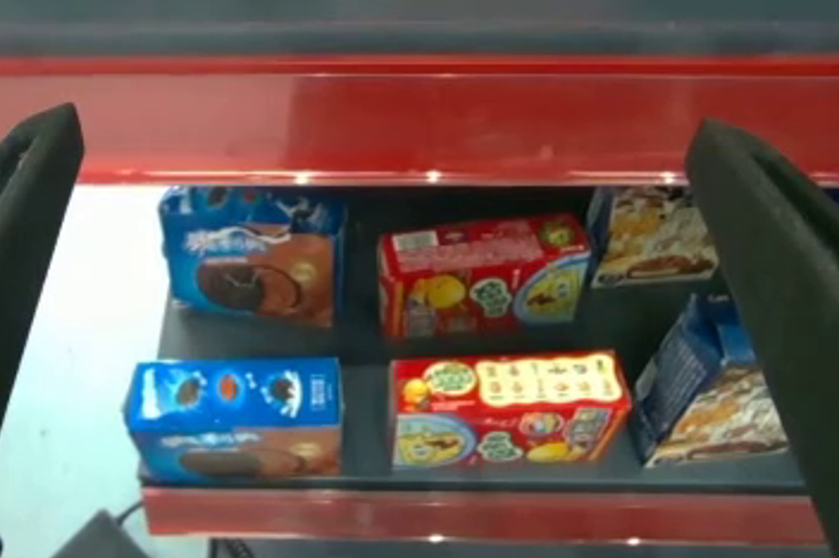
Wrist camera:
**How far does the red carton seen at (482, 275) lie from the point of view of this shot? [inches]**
Its depth is about 21.9 inches.

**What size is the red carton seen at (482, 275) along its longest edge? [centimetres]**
Estimated 15.1 centimetres.

